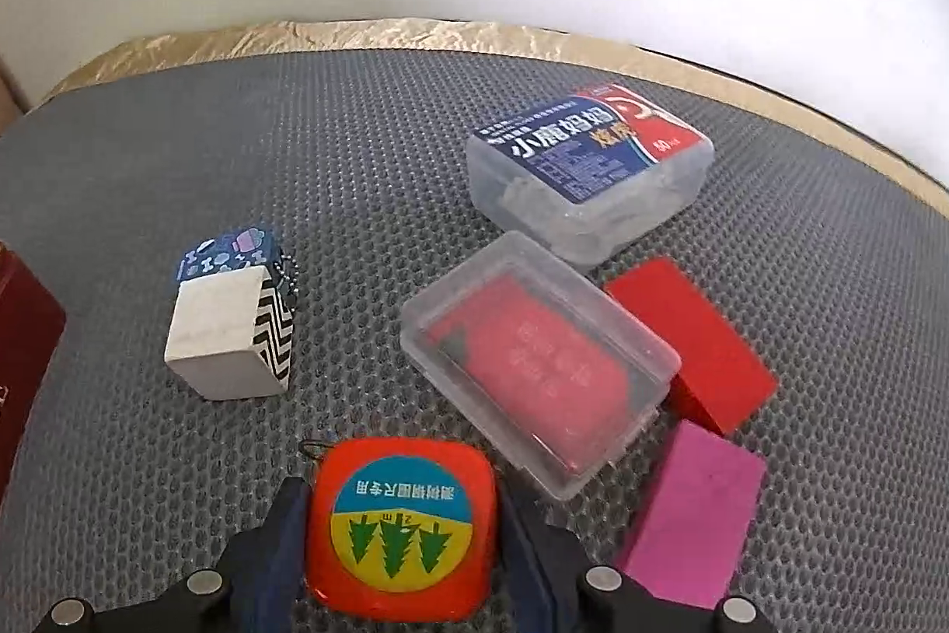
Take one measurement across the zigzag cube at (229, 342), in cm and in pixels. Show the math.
True size ≈ 4.0 cm
Edges: (223, 269), (234, 400)
Size in the image = √((234 − 223)² + (400 − 269)²) = 131 px
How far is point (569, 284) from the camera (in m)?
0.126
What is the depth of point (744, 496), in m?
0.095
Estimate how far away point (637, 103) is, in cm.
15.3
